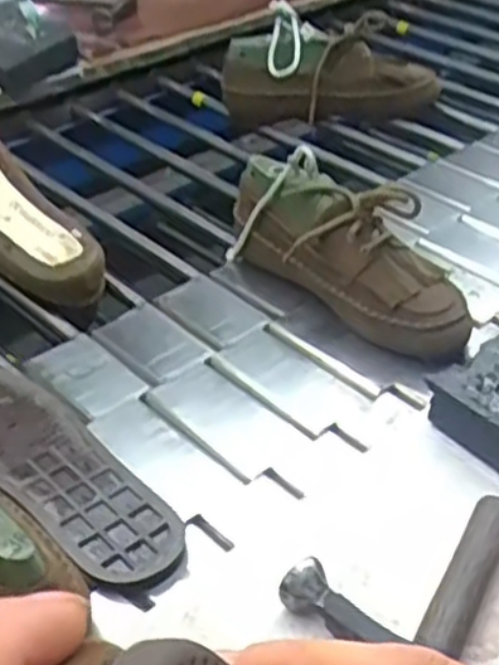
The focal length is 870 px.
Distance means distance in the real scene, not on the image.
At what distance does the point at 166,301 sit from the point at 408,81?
0.443 meters

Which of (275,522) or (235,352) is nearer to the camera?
(275,522)

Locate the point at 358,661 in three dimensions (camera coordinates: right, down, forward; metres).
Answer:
(0.025, 0.075, 0.190)

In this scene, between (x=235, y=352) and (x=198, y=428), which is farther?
(x=235, y=352)

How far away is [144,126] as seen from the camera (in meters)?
1.079

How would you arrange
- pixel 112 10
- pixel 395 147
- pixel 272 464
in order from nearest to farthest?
pixel 272 464
pixel 395 147
pixel 112 10

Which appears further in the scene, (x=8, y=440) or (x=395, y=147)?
(x=395, y=147)

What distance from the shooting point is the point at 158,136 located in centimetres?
105.7

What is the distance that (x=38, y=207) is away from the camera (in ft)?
2.654

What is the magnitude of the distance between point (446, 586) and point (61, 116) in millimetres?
850

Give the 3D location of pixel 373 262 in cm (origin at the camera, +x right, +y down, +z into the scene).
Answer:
(9.9, -5.5, 69.7)

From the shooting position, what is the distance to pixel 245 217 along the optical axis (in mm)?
801

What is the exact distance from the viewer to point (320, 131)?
1062mm

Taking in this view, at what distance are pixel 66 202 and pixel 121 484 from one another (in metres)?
0.416

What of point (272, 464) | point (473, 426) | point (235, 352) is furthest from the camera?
point (235, 352)

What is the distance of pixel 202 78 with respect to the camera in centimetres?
119.8

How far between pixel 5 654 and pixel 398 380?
55.2 centimetres

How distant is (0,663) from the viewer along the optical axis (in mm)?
131

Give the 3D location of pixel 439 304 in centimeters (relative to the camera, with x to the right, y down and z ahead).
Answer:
(14.8, -2.2, 67.8)

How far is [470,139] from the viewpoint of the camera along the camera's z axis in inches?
40.82

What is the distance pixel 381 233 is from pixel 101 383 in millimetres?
252

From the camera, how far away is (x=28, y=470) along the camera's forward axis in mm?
600
